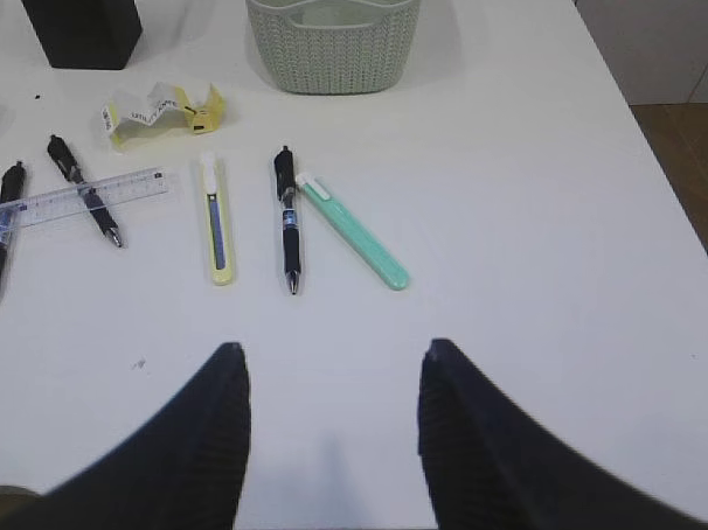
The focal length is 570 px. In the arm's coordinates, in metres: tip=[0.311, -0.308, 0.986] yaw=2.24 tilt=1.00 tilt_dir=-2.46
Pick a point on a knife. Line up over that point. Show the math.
Knife: at (219, 220)
Where the gripper would land: (329, 509)
Gap right in the image ≈ -0.080 m
Gap up in the image ≈ 0.199 m
Image right, in the arm's axes = (cos(yaw), sin(yaw)) = (cos(2.24), sin(2.24)) = (-0.620, 0.784)
Image up, in the arm's axes = (-sin(yaw), cos(yaw)) = (-0.784, -0.620)
Move = gap right · image right + gap up · image up = -0.080 · (-0.620, 0.784) + 0.199 · (-0.784, -0.620) = (-0.106, -0.186) m
Goal = tip + move = (0.311, -0.308) + (-0.106, -0.186) = (0.205, -0.494) m
Length of the move = √((-0.106)² + (-0.186)²) = 0.214 m
Lined up before the move (within 0.02 m)? 0.214 ≥ 0.02, so no
